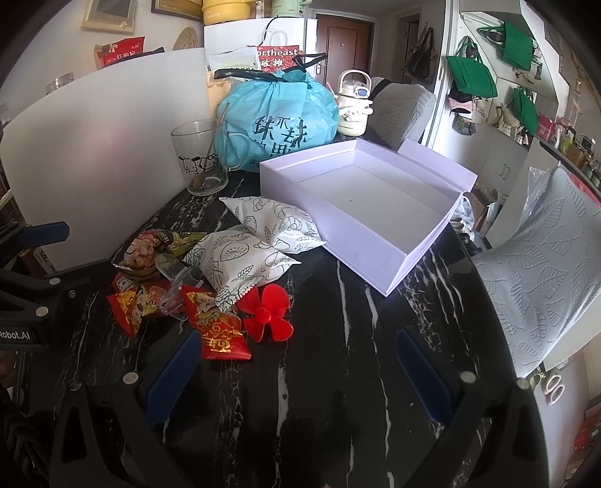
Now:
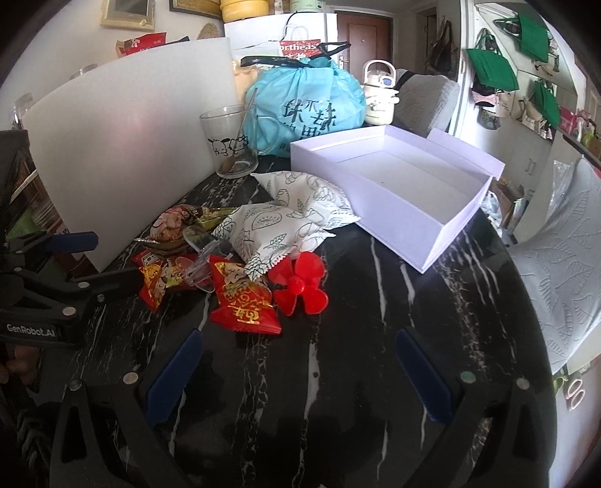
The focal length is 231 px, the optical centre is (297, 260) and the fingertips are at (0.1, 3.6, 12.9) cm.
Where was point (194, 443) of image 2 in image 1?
[180, 456]
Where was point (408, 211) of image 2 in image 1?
[372, 240]
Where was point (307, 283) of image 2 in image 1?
[274, 313]
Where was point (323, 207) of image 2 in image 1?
[289, 236]
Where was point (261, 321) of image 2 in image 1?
[232, 349]
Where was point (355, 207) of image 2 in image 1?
[321, 231]
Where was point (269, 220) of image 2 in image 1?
[237, 251]
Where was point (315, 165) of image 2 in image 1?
[283, 188]
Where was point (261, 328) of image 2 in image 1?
[233, 355]
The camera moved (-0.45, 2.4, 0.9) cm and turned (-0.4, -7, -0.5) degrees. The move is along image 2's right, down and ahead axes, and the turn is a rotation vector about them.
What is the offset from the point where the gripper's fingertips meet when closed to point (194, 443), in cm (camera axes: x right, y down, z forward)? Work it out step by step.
In image 1: (180, 456)
Lens distortion: too large to triangulate
Estimated depth ≈ 11.3 cm
Right of the camera ≈ -7.4 cm
Down from the camera ≈ 13.1 cm
Offset = (right, down, depth) − fingertips = (-7.4, 13.1, 11.3) − (0.1, 3.6, 12.9) = (-7.5, 9.5, -1.6) cm
Between the fingers? no
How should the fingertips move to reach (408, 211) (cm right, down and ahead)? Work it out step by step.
In image 1: (372, 240)
Lens distortion: too large to triangulate
Estimated depth ≈ 18.4 cm
Right of the camera ≈ 9.7 cm
Down from the camera ≈ -4.3 cm
Offset = (right, down, depth) − fingertips = (9.7, -4.3, 18.4) − (0.1, 3.6, 12.9) = (9.6, -7.9, 5.5) cm
Between the fingers? no
